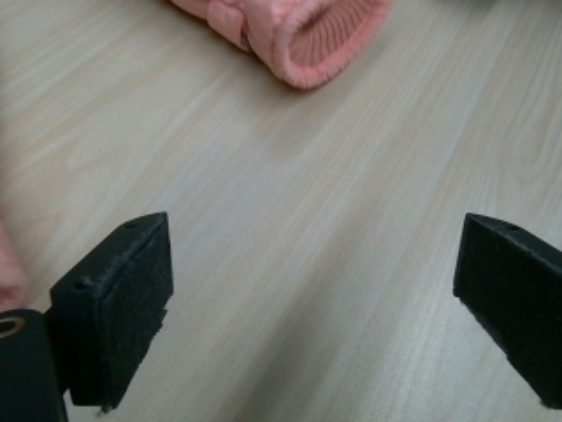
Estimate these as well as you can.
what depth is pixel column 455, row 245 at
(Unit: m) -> 0.168
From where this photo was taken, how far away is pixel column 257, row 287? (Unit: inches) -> 6.0
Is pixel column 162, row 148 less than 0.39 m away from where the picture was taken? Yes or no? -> yes
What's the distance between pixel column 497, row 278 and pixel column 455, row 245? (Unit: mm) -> 91
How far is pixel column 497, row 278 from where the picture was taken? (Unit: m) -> 0.082
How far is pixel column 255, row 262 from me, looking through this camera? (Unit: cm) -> 15.7
